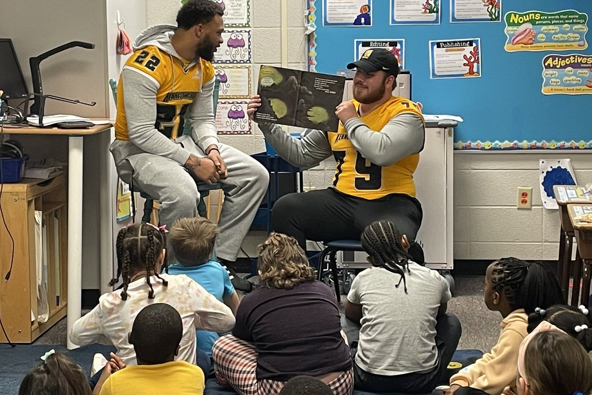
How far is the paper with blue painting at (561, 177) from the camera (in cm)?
491.0
